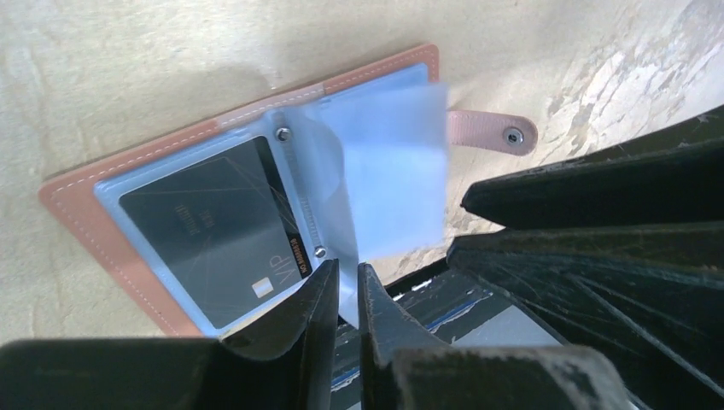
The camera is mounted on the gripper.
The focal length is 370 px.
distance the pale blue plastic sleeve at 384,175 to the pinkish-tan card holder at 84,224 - 0.124 m
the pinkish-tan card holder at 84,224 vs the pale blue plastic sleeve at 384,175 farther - The pale blue plastic sleeve
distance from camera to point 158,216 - 0.134 m
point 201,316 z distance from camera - 0.169 m
